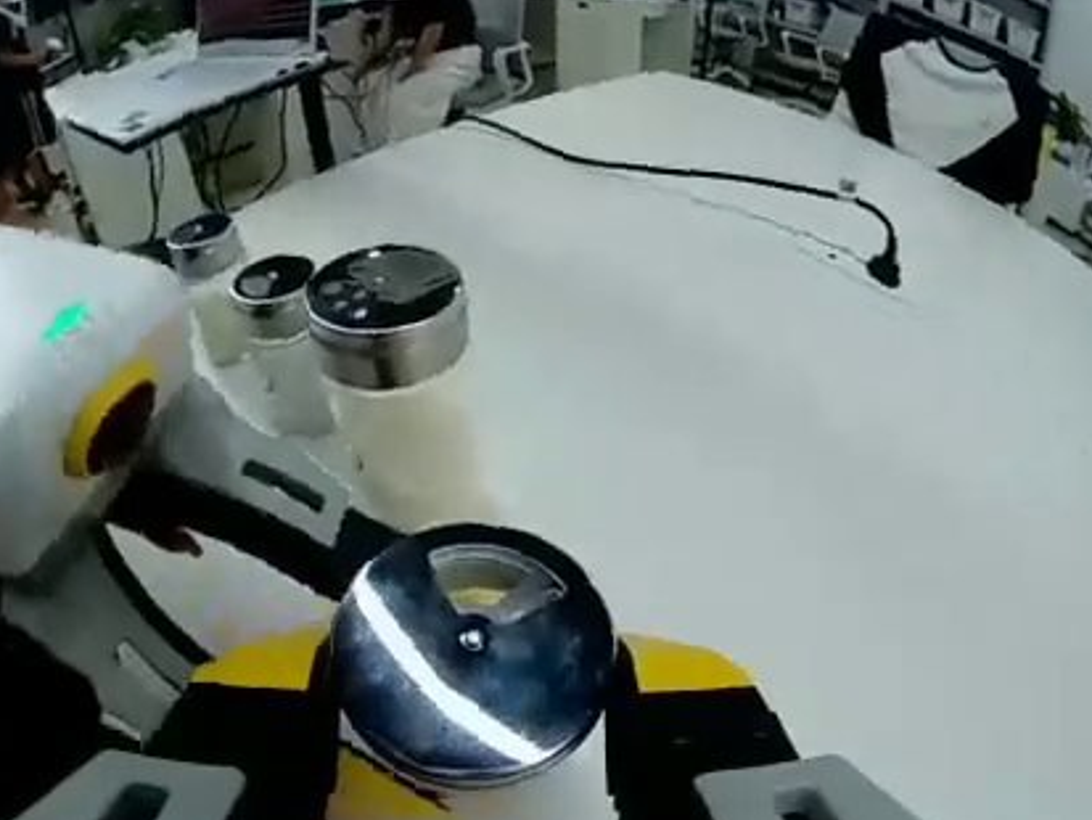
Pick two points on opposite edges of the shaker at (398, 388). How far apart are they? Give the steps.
True span ≈ 4.2 cm
Edge pixels: (332, 397), (458, 380)
Span in the image = √((458 - 332)² + (397 - 380)²) = 127 px
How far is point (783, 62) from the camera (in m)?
3.163
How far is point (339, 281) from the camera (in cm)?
17.9
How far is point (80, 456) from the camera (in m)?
0.081
